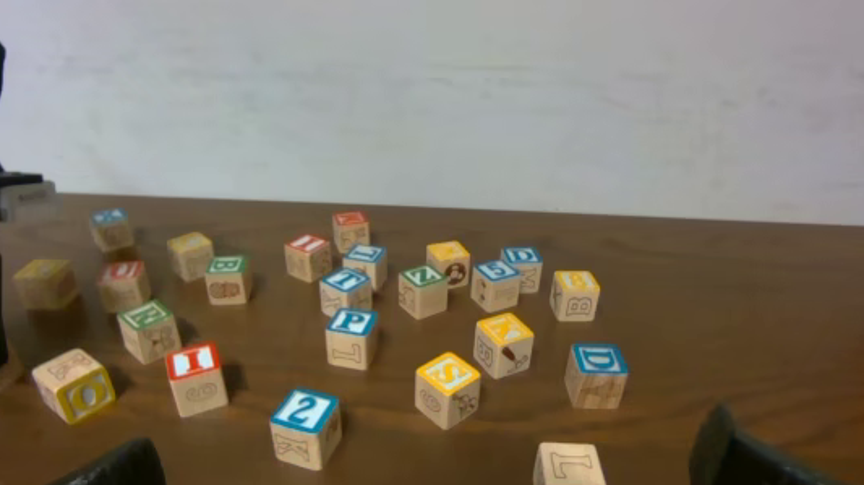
Vertical direction in the photo, the yellow-faced cube at column 446, row 378 to the green-lettered cube at column 568, row 471: down.
Looking at the yellow-faced cube at column 446, row 378, you'd find the gripper off to the left in this shot.
The gripper lines up with the green-lettered cube at column 568, row 471 by moving to the right.
